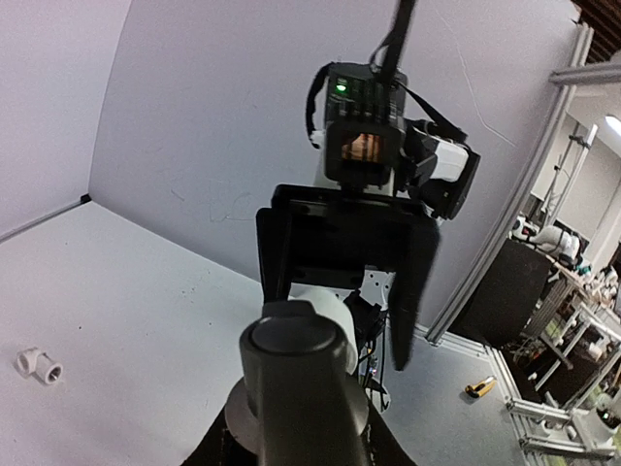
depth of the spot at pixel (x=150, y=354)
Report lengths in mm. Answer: 477 mm
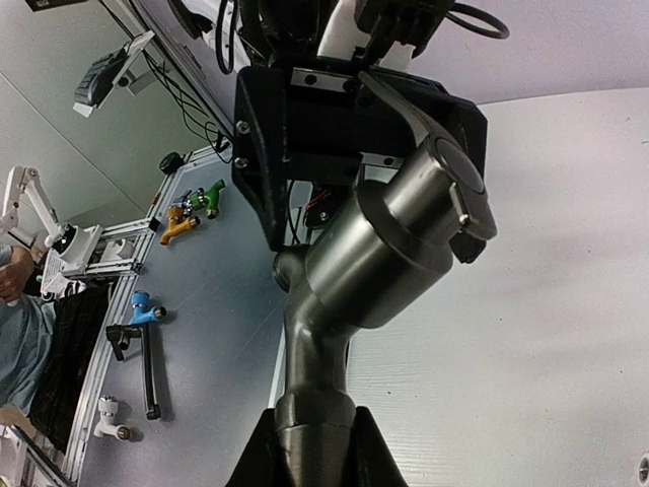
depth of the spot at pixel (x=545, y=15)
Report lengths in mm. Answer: 413 mm
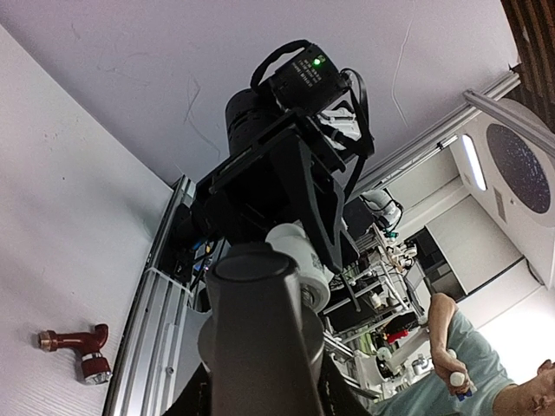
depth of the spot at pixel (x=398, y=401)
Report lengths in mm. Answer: 755 mm
